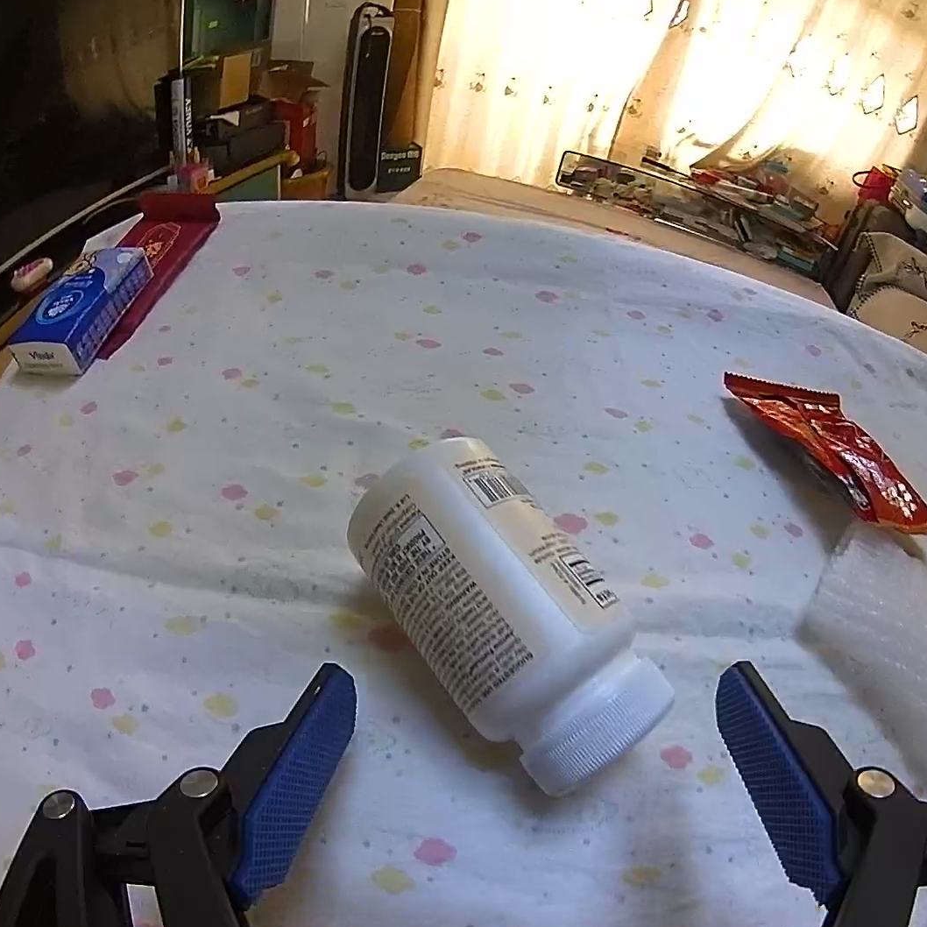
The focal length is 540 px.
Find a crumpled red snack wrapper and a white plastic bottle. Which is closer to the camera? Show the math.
Crumpled red snack wrapper: pixel (831, 449), depth ≈ 21.5 cm
White plastic bottle: pixel (498, 598), depth ≈ 11.3 cm
Comparison: 11.3 < 21.5
Closer to the camera: white plastic bottle
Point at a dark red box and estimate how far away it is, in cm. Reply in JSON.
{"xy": [162, 256], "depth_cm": 23.0}
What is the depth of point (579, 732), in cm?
10.6
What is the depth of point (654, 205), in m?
2.047
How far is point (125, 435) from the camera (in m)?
0.173
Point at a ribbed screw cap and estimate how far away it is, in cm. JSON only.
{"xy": [597, 738], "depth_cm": 10.6}
